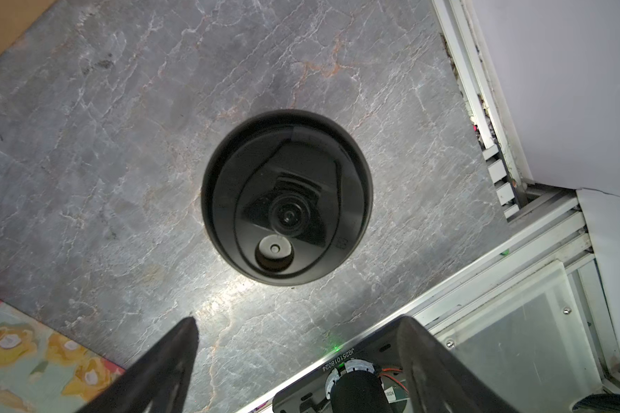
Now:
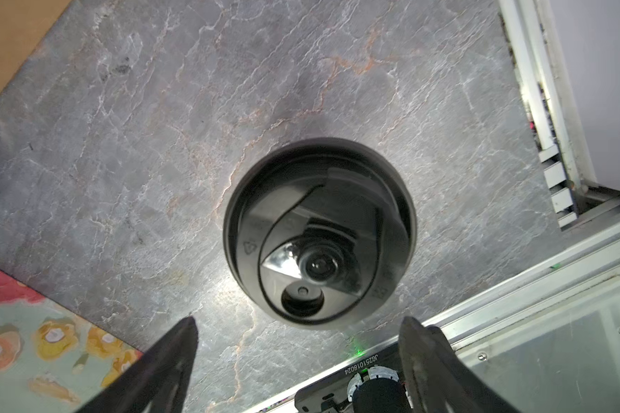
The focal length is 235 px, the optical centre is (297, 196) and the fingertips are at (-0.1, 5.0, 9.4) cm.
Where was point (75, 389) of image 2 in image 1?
[31, 398]
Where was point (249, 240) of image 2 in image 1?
[225, 195]
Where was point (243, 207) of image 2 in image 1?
[218, 169]
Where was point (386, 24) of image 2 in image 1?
[349, 35]
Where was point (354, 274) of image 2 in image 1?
[319, 226]
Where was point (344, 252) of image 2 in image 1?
[310, 205]
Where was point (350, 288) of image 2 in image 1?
[316, 239]
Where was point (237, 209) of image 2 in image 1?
[214, 171]
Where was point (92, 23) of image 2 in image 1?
[77, 21]
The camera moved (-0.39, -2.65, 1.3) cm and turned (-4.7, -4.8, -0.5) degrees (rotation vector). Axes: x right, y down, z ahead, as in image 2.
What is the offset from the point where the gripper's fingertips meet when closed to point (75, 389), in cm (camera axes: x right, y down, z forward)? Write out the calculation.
In image 1: (31, 398)
Lens distortion: small
With the camera's turn undone = (31, 398) rotated by (4.7, 4.8, 0.5) degrees = (84, 351)
Disparity in y = 351 - 389 = -38 px
Pixels from centre = 351 - 196 = 155 px
Depth = (focal length * move down - pixels from centre * move ahead) / disparity = (235 * (-2.65) - 155 * 1.3) / (-38) = (-622.75 - 201.5) / (-38) = -824.25 / (-38) = 21.7 cm
Right of the camera ≈ -20.5 cm
Down from the camera ≈ 16.7 cm
From the fingertips = (right, down, depth) - fingertips = (-20.5, 16.7, 21.7) - (-0.1, 5.0, 9.4) = (-20.4, 11.7, 12.3) cm
Between the fingers? no
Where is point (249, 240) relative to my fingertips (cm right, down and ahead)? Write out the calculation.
In image 1: (225, 195)
Lens distortion: small
With the camera's turn undone = (225, 195) rotated by (4.7, 4.8, 0.5) degrees = (246, 175)
Disparity in y = 175 - 240 = -65 px
Pixels from centre = 175 - 196 = -21 px
Depth = (focal length * move down - pixels from centre * move ahead) / disparity = (235 * (-2.65) - (-21) * 1.3) / (-65) = (-622.75 - (-27.3)) / (-65) = -595.45 / (-65) = 9.2 cm
Right of the camera = (x - centre x) * depth / focal length = (249 - 297) * 9.2 / 235 = -1.9 cm
Down from the camera = (y - centre y) * depth / focal length = (240 - 196) * 9.2 / 235 = 1.7 cm
From the fingertips = (right, down, depth) - fingertips = (-1.9, 1.7, 9.2) - (-0.1, 5.0, 9.4) = (-1.8, -3.3, -0.2) cm
Between the fingers? no
